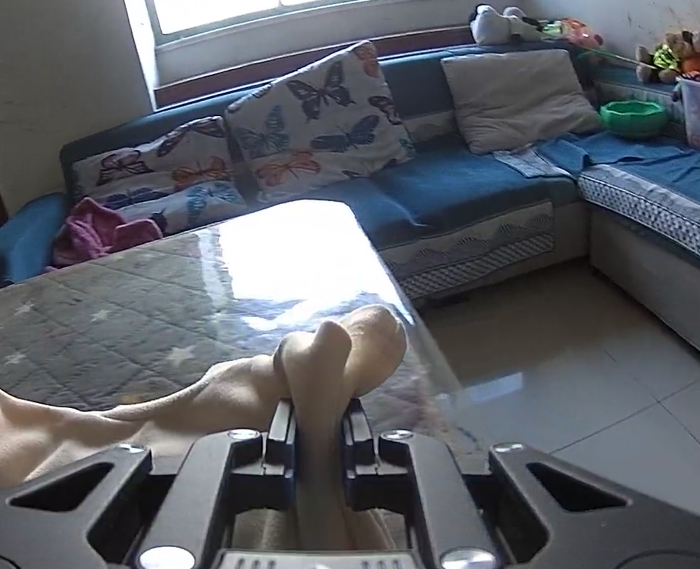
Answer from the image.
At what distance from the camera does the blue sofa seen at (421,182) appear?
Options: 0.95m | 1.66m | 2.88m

1.66m

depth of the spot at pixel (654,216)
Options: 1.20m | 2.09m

1.20m

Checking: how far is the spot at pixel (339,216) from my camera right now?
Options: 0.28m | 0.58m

0.58m

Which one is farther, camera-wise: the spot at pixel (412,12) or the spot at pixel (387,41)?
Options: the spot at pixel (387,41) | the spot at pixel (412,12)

the spot at pixel (412,12)

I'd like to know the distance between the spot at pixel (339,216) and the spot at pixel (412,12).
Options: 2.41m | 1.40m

2.41m

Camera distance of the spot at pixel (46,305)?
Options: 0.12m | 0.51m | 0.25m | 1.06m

0.51m

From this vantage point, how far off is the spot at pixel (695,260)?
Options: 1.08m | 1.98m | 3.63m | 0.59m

1.08m

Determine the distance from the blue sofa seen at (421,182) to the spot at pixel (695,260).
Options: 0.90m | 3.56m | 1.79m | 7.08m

0.90m

